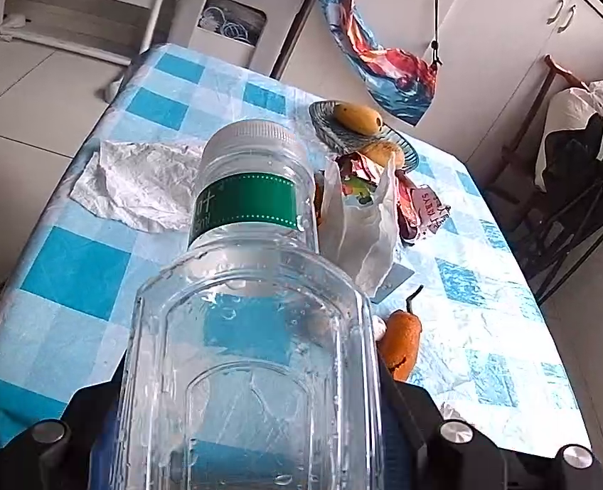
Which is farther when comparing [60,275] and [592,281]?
[592,281]

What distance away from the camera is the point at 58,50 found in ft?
4.047

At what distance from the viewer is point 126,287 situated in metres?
0.248

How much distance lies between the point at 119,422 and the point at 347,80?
1.440 metres

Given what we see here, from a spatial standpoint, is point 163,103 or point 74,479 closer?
point 74,479

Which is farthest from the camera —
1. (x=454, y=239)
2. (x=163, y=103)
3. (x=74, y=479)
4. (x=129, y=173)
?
(x=454, y=239)

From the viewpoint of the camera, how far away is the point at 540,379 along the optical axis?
36.4 centimetres

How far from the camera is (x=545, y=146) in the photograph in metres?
1.238

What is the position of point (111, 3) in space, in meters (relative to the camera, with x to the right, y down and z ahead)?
(-0.654, -0.868, 1.290)

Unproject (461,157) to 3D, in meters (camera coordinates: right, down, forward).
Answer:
(0.627, -0.332, 1.601)

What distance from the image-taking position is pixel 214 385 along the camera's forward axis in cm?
8.4

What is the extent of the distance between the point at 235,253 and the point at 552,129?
1.560m

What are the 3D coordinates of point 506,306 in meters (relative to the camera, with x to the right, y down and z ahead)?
(0.220, 0.066, 0.430)

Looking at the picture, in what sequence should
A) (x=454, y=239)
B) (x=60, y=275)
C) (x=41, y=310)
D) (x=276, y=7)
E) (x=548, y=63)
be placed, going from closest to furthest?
1. (x=41, y=310)
2. (x=60, y=275)
3. (x=454, y=239)
4. (x=276, y=7)
5. (x=548, y=63)

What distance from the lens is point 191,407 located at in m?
0.080

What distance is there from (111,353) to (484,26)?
148.4 centimetres

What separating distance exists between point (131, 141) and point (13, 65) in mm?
1131

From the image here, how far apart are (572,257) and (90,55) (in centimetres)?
178.1

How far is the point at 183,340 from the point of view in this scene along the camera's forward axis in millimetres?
89

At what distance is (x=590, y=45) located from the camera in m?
1.258

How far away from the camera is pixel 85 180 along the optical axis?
0.289 metres

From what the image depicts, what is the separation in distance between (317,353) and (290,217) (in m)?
0.042

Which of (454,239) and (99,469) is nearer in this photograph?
(99,469)
